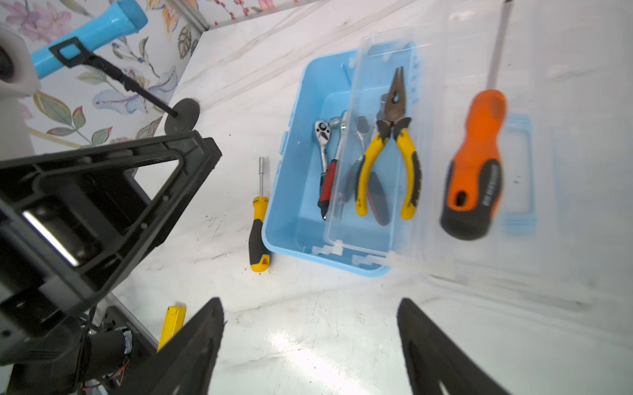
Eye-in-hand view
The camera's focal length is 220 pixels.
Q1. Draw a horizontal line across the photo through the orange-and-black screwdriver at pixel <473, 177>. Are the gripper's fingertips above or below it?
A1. below

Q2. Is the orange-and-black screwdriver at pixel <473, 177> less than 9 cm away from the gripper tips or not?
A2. no

